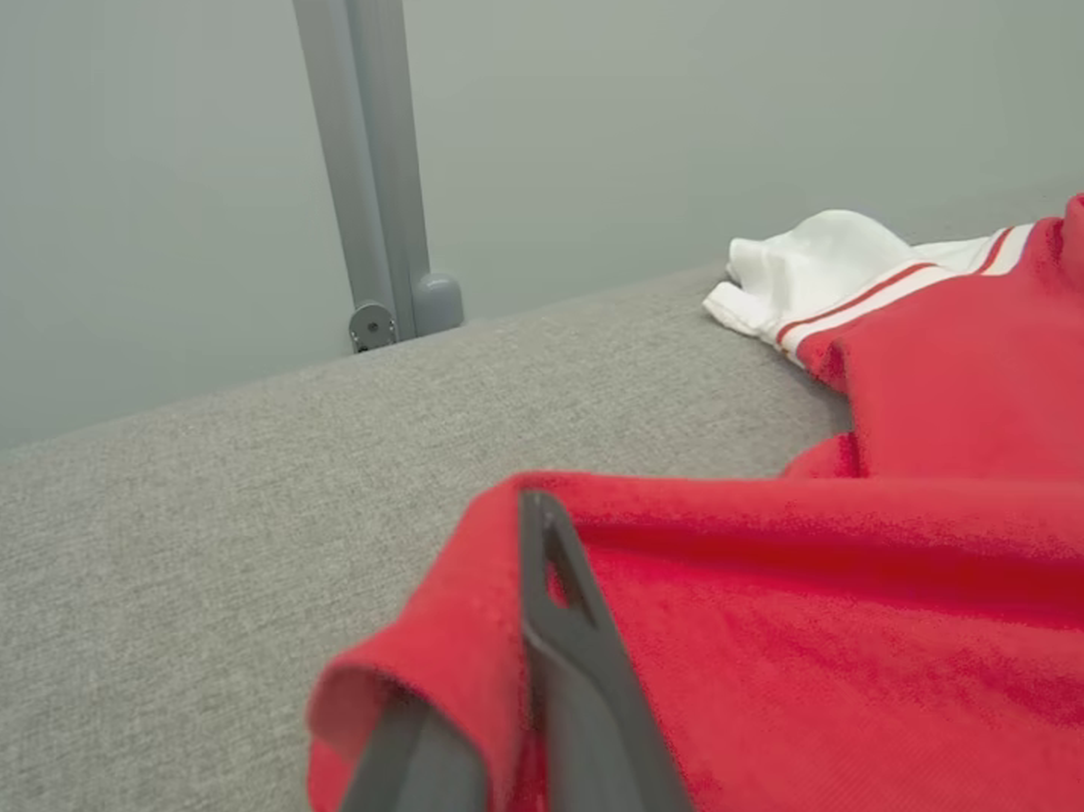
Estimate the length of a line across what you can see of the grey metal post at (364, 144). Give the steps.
Real size ≈ 7.0 cm
Endpoints: (322, 152), (415, 136)
Size in pixels = √((415 − 322)² + (152 − 136)²) = 94 px
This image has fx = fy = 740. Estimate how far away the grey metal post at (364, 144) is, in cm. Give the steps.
Distance = focal length × real size / size in pixels = 740 × 7.0 / 94 = 55.1 cm
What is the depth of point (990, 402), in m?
0.191
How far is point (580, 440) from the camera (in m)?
0.223
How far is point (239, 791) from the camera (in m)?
0.141
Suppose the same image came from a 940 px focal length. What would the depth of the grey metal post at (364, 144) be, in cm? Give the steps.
Distance = focal length × real size / size in pixels = 940 × 7.0 / 94 = 70.0 cm
